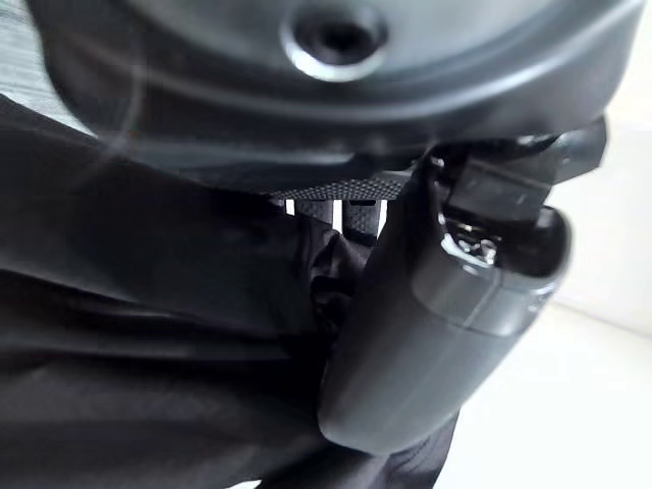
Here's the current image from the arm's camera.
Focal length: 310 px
How far off is pixel [226, 328] from whoever took this picture (cm)?
8.4 centimeters
From where this photo was taken, how far away is pixel [266, 456] (cm)?
8.3 centimeters
Give me the depth of pixel [291, 63]. I need it in cm.
4.2 centimeters
Looking at this photo, what's the depth of pixel [509, 325] (cm)?
5.6 centimeters
Tell me the distance between the camera and pixel [338, 416]. I need it in cm.
7.7 centimeters
